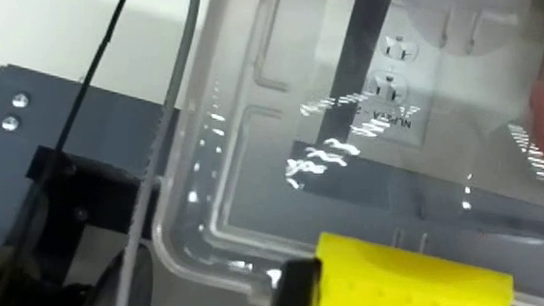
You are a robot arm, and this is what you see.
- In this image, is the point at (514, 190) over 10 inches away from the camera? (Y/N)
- N
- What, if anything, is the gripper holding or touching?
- It's not clear from this view whether the gripper is holding or touching anything.
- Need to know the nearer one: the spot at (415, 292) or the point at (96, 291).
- the spot at (415, 292)
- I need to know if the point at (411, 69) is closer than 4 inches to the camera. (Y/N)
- N
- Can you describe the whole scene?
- A clear plastic container or lid with shiny reflections fills much of the view, with a bright yellow object at the bottom. On the left are a dark panel with two shiny round fasteners, some black parts and thin cables. The surface behind is pale, with dark strips showing through the clear plastic.
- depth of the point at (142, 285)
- approximately 14.3 inches
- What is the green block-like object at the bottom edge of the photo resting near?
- It's yellow, not green, and it's by the clear plastic container.
